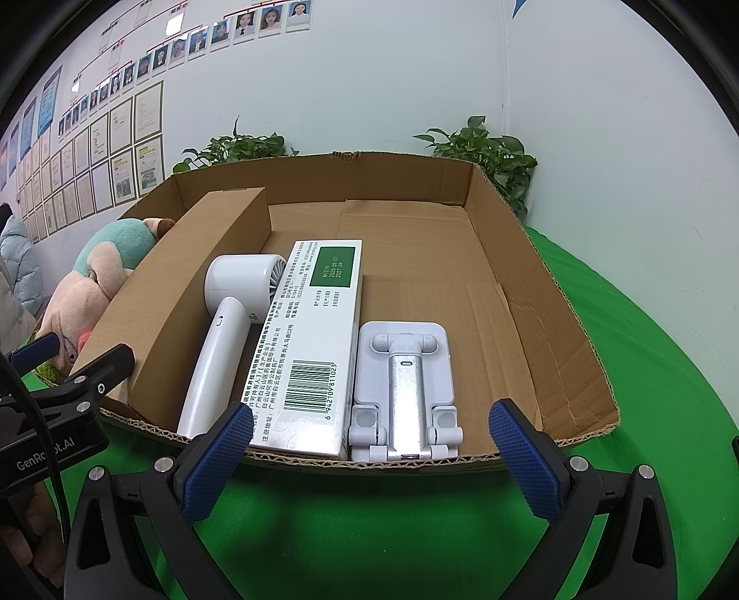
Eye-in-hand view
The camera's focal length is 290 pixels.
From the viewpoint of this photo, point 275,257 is 21.3 cm away.
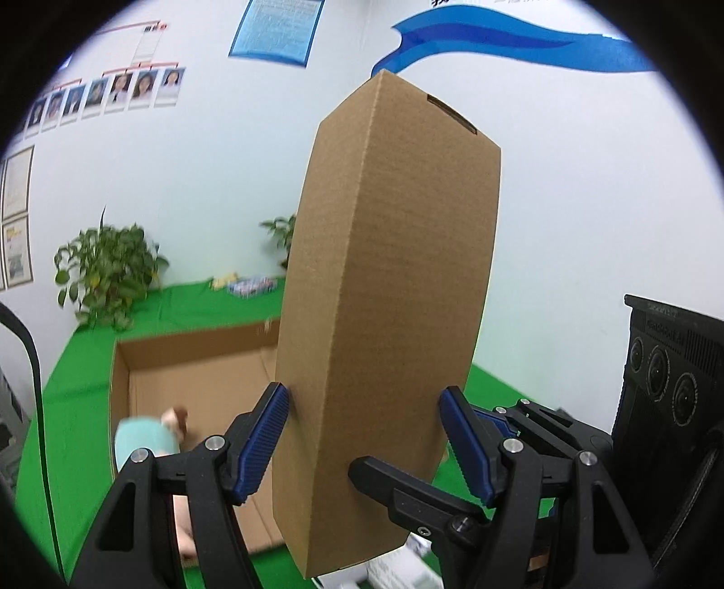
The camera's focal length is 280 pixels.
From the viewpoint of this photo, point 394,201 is 8.6 cm away.
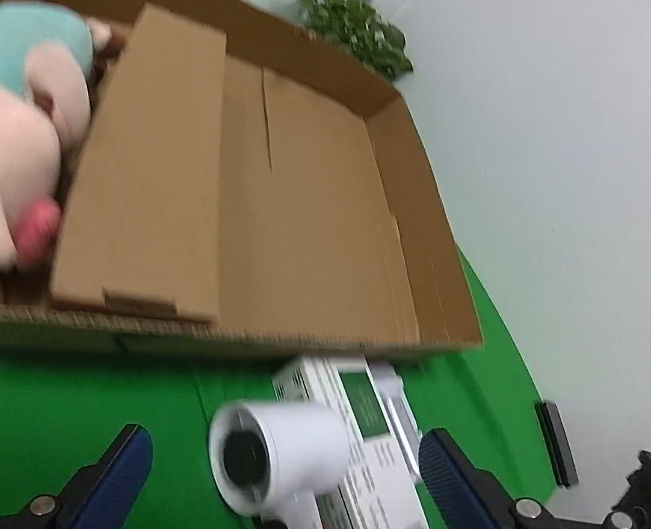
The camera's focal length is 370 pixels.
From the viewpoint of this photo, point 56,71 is 11.8 cm away.
